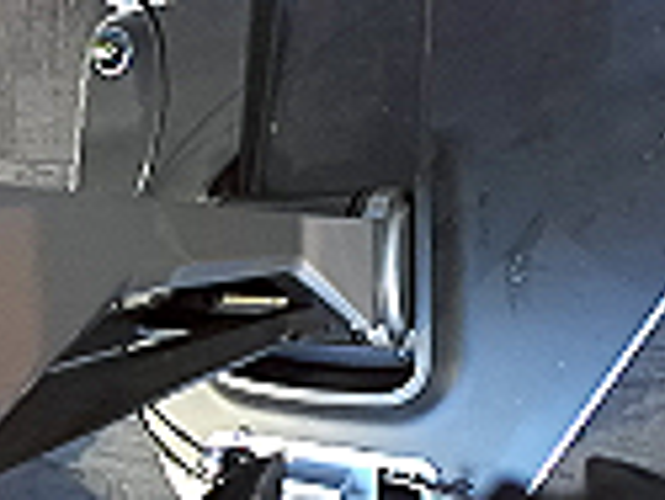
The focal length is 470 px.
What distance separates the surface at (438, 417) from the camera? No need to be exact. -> It's roughly 15 inches from the lens.
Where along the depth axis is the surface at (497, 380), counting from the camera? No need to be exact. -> 14 inches.
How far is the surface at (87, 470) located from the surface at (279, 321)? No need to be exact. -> Around 41 inches, point to point.
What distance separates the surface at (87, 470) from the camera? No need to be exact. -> Roughly 41 inches from the viewpoint.
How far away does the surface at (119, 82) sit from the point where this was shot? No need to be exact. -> I'd say 22 inches.
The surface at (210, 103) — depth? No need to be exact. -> About 20 inches from the camera.
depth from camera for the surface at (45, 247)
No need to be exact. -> 5 inches or so.
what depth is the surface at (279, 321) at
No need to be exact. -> 10 inches, roughly.
